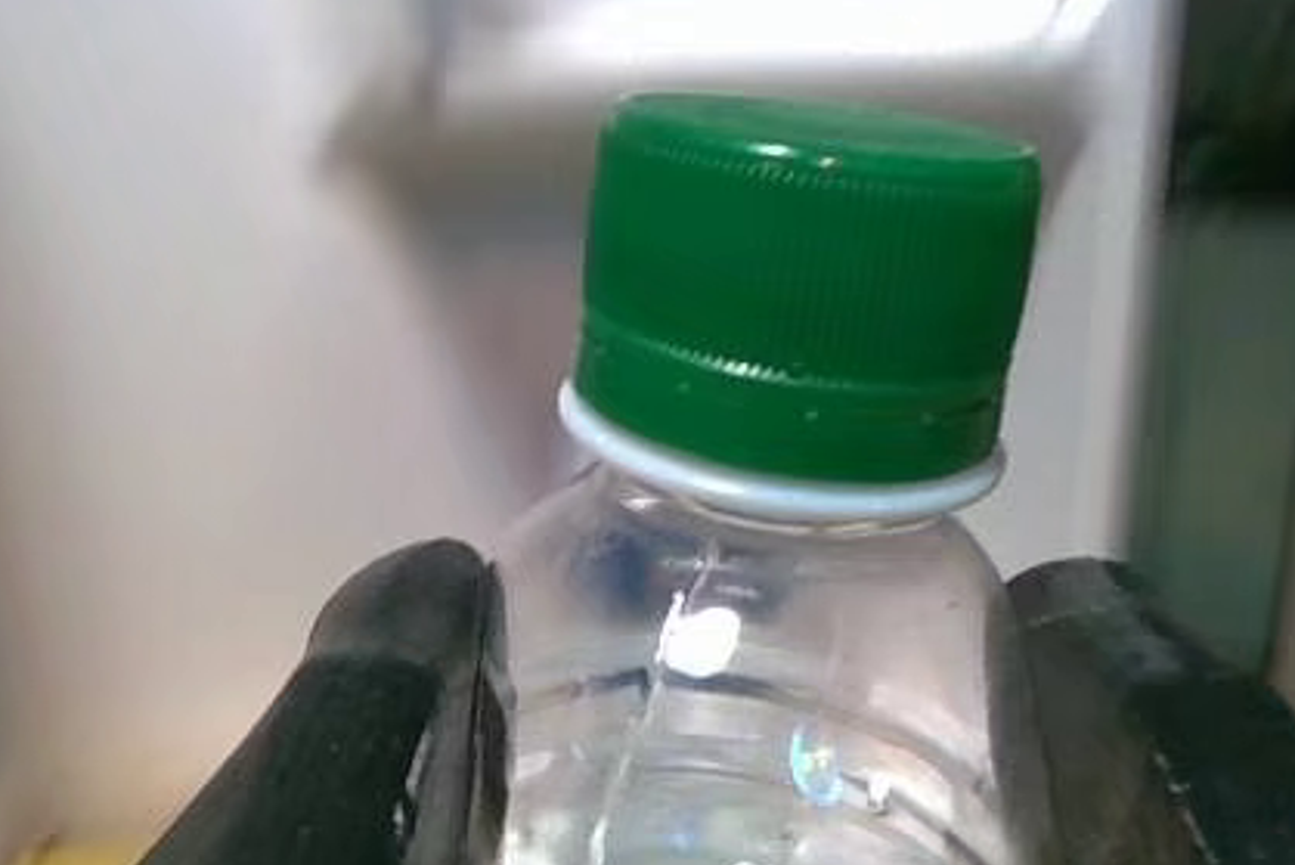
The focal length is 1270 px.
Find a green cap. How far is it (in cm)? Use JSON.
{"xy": [807, 289], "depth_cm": 7.2}
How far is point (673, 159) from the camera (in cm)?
7.4
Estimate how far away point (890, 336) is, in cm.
7.4
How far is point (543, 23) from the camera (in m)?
0.27
